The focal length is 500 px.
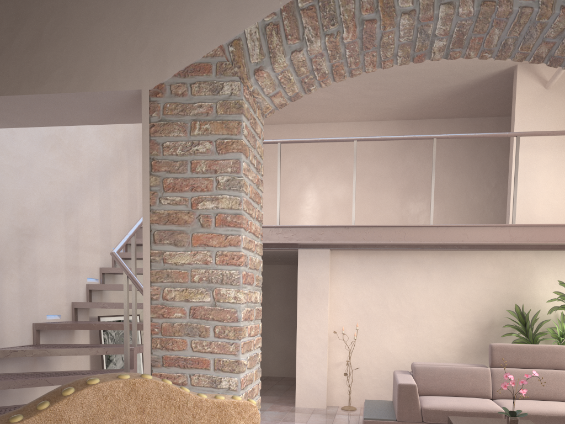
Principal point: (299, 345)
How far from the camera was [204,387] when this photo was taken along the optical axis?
2.21 metres

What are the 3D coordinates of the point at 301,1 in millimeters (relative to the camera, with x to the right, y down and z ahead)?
(8, -1386, 2017)

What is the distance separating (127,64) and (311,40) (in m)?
0.80

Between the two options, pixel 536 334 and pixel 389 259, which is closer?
pixel 536 334

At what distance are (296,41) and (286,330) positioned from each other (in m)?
7.09

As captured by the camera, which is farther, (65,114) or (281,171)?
(281,171)

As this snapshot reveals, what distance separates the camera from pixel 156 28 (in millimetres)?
2109

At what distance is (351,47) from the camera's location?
2.11 m

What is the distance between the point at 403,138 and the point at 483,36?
11.7 ft

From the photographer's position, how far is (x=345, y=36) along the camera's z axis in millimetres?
2018

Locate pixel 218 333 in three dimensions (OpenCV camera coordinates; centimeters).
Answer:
(-35, -5, 218)

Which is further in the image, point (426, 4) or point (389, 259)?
point (389, 259)

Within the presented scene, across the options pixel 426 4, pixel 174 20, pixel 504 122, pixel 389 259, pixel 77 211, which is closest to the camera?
pixel 426 4

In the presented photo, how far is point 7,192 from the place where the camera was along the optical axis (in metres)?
3.95

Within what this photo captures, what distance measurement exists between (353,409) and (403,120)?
4.74 m

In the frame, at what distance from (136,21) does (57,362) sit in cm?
333

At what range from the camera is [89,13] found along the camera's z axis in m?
2.15

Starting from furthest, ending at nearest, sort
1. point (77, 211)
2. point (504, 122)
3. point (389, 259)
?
point (504, 122)
point (389, 259)
point (77, 211)

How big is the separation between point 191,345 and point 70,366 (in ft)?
10.4

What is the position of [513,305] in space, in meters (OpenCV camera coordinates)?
(2.64, -0.50, 6.16)

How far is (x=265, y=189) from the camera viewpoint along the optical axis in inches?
328

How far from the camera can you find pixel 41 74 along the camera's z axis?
2.20 metres

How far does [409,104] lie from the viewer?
23.9 ft
